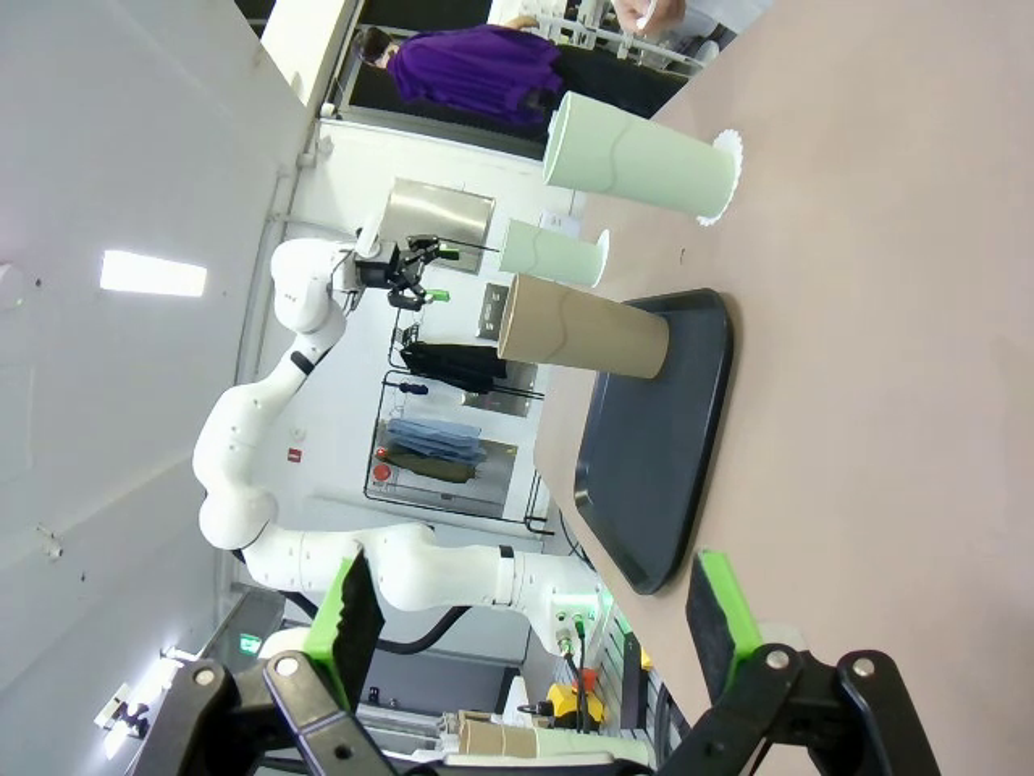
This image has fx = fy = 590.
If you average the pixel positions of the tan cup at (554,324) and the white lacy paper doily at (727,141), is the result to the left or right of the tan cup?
right

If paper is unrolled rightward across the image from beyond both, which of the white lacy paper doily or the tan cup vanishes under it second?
the white lacy paper doily

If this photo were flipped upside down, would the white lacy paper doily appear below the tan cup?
yes

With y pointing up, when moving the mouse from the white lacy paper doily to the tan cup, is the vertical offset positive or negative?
negative

